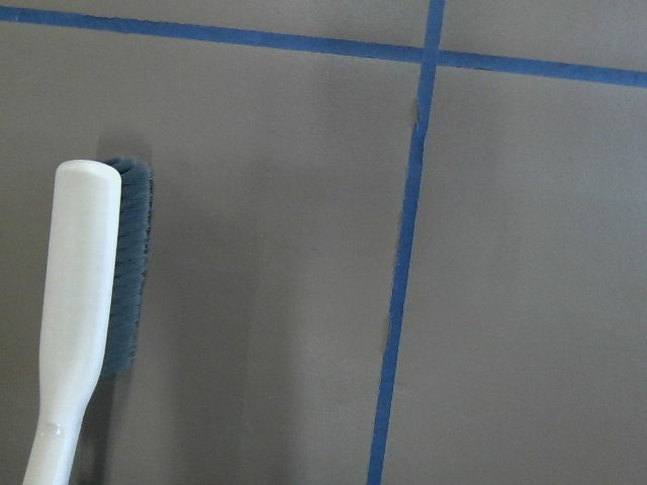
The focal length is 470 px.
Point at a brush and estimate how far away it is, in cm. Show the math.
Position in the image: (95, 275)
Edge pixels: (78, 436), (106, 162)
Span in pixels = sqrt((106 - 78)^2 + (436 - 162)^2) = 275 px
Real span ≈ 16.9 cm
Depth = focal length * real span / span in pixels = 470 * 16.9 / 275 = 28.9 cm
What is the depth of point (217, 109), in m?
0.323
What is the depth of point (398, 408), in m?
0.330
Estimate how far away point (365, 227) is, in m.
0.324
